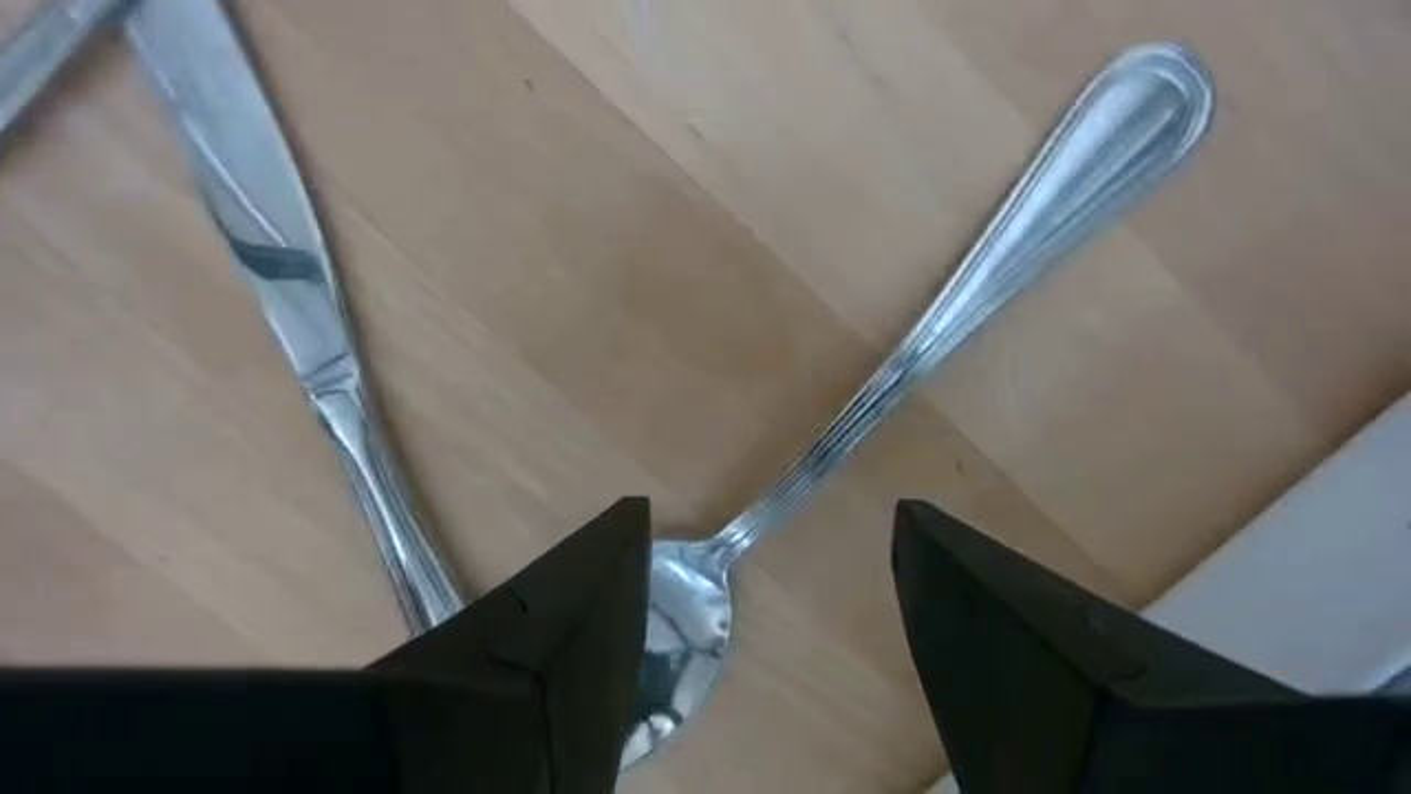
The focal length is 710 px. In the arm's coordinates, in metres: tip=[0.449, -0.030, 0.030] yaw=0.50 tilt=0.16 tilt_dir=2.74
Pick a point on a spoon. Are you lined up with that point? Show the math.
Spoon: at (1134, 122)
Where the gripper would land: (776, 457)
Error right in the image ≈ 0.060 m
Error up in the image ≈ 0.062 m
Image right, in the arm's axes = (cos(yaw), sin(yaw)) = (cos(0.50), sin(0.50)) = (0.878, 0.479)
Image up, in the arm's axes = (-sin(yaw), cos(yaw)) = (-0.479, 0.878)
Move = error right × image right + error up × image up = 0.060 × (0.878, 0.479) + 0.062 × (-0.479, 0.878) = (0.023, 0.083) m
Target = tip + move = (0.449, -0.030) + (0.023, 0.083) = (0.472, 0.053) m
Length of the move = √(0.023² + 0.083²) = 0.086 m
Lined up (within 0.02 m)? 0.086 ≥ 0.02, so no
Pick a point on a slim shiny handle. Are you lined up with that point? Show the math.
Slim shiny handle: at (428, 596)
Where the gripper would land: (776, 457)
Error right in the image ≈ -0.072 m
Error up in the image ≈ -0.032 m
Image right, in the arm's axes = (cos(yaw), sin(yaw)) = (cos(0.50), sin(0.50)) = (0.878, 0.479)
Image up, in the arm's axes = (-sin(yaw), cos(yaw)) = (-0.479, 0.878)
Move = error right × image right + error up × image up = -0.072 × (0.878, 0.479) + (-0.032) × (-0.479, 0.878) = (-0.048, -0.063) m
Target = tip + move = (0.449, -0.030) + (-0.048, -0.063) = (0.401, -0.093) m
Length of the move = √((-0.048)² + (-0.063)²) = 0.079 m
Lined up (within 0.02 m)? 0.079 ≥ 0.02, so no
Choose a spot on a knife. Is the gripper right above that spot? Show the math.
Knife: at (184, 36)
Where the gripper would land: (776, 457)
Error right in the image ≈ -0.106 m
Error up in the image ≈ 0.077 m
Image right, in the arm's axes = (cos(yaw), sin(yaw)) = (cos(0.50), sin(0.50)) = (0.878, 0.479)
Image up, in the arm's axes = (-sin(yaw), cos(yaw)) = (-0.479, 0.878)
Move = error right × image right + error up × image up = -0.106 × (0.878, 0.479) + 0.077 × (-0.479, 0.878) = (-0.130, 0.017) m
Target = tip + move = (0.449, -0.030) + (-0.130, 0.017) = (0.319, -0.013) m
Length of the move = √((-0.130)² + 0.017²) = 0.131 m
Lined up (within 0.02 m)? 0.131 ≥ 0.02, so no
